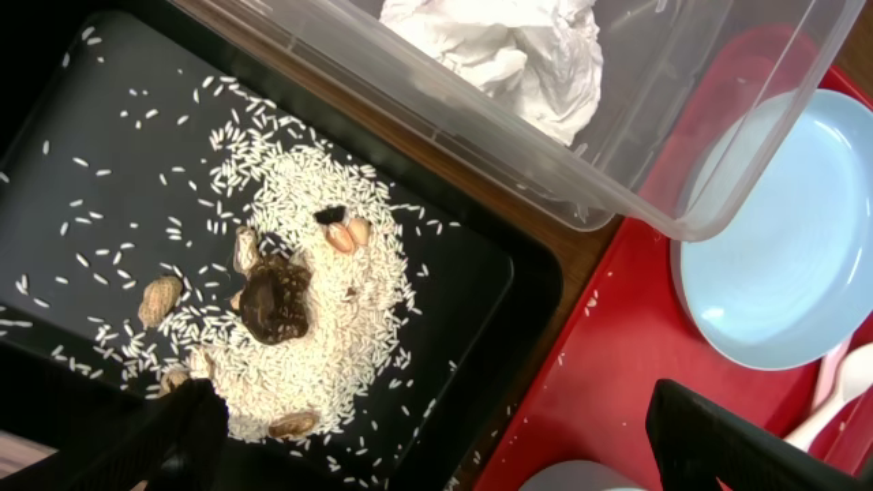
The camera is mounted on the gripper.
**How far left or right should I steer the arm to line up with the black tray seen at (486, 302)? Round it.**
3 cm to the right

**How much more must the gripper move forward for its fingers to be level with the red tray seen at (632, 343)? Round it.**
16 cm

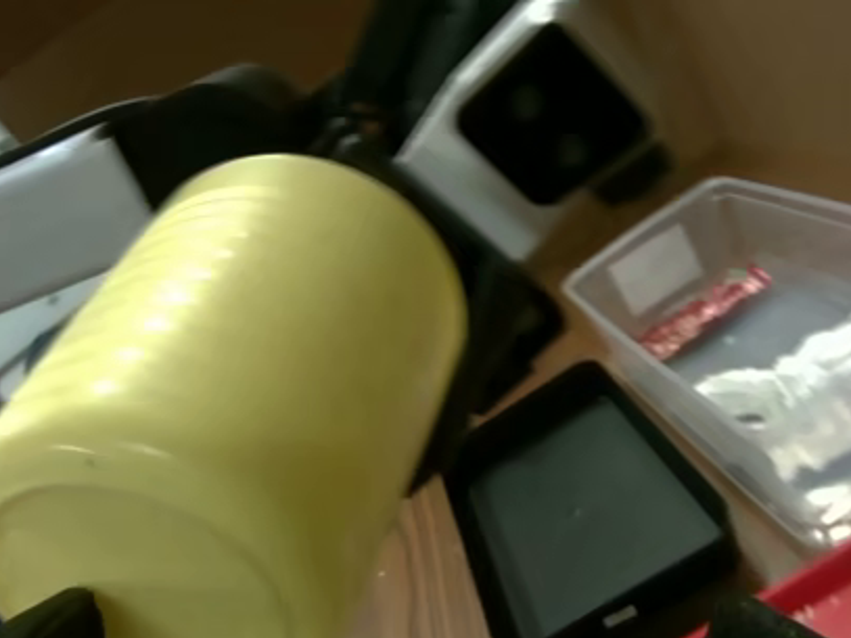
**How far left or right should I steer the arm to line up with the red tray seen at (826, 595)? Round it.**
25 cm to the right

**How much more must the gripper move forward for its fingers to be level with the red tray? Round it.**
24 cm

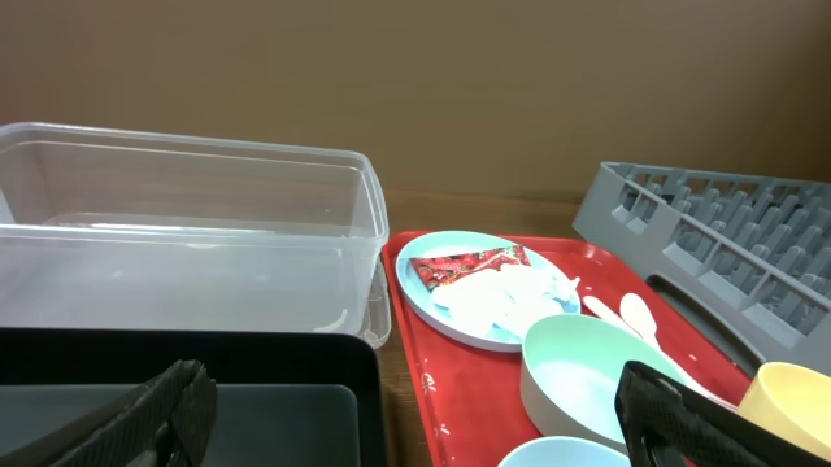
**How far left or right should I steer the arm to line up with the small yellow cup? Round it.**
23 cm to the right

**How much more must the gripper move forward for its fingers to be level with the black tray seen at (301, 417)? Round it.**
12 cm

